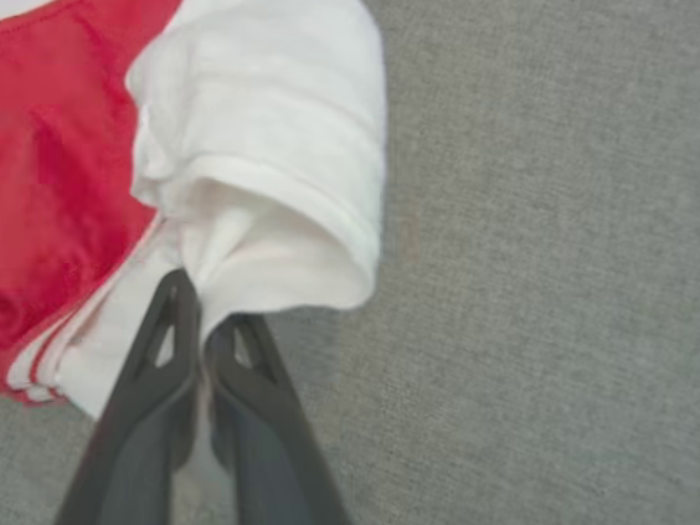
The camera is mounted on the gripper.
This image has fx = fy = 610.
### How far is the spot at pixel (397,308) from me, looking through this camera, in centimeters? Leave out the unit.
20.2

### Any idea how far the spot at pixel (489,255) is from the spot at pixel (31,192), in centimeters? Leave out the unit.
14.0

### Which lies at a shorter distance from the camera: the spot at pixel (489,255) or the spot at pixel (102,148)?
spot at pixel (102,148)

